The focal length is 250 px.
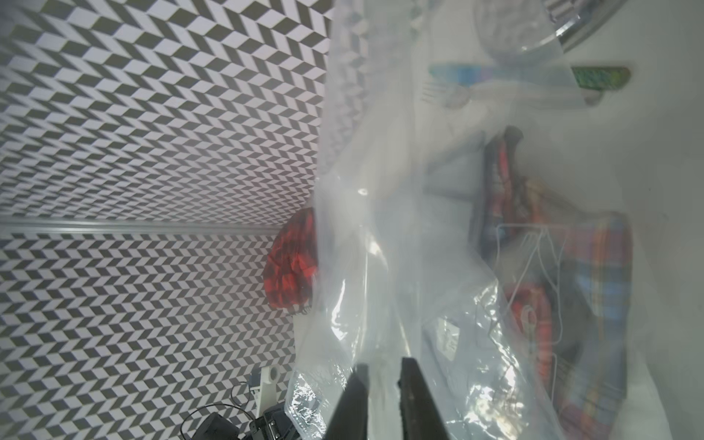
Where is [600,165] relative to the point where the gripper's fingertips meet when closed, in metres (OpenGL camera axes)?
(0.198, 0.095, -0.105)

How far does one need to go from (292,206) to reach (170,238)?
14.39 inches

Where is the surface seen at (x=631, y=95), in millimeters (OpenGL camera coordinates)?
(203, 89, -181)

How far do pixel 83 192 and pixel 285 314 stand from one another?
625 mm

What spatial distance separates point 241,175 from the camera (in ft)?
2.066

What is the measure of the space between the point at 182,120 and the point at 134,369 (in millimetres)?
617

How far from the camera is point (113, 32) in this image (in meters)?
0.308

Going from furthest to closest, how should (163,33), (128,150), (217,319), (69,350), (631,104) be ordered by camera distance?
(217,319) → (69,350) → (128,150) → (163,33) → (631,104)

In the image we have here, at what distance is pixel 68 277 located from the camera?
0.600 meters

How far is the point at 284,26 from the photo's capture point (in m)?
0.347

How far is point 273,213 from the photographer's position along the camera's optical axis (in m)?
0.851

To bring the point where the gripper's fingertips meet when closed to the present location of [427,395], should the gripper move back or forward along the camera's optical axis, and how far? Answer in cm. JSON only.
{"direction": "back", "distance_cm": 2.4}

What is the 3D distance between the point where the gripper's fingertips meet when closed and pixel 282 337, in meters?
0.895

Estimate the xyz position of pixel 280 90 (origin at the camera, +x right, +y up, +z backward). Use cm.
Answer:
(-13.4, 22.1, -43.7)

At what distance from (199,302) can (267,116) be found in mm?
588

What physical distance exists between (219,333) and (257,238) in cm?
30.4

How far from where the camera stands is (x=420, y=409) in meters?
0.065

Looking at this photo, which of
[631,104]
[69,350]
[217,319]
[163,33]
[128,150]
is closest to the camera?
[631,104]

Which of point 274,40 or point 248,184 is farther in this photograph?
point 248,184

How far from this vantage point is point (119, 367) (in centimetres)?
62.0

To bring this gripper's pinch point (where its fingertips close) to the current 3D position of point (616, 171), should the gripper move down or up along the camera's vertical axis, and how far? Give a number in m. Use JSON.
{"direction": "up", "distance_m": 0.089}

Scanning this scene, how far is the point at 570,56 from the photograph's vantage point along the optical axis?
0.210 m

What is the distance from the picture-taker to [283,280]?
0.671m

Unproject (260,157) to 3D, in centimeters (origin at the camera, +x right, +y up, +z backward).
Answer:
(-22.7, 14.5, -58.3)

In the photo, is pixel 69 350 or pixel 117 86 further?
pixel 69 350

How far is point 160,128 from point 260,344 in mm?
672

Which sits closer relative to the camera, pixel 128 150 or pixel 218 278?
pixel 128 150
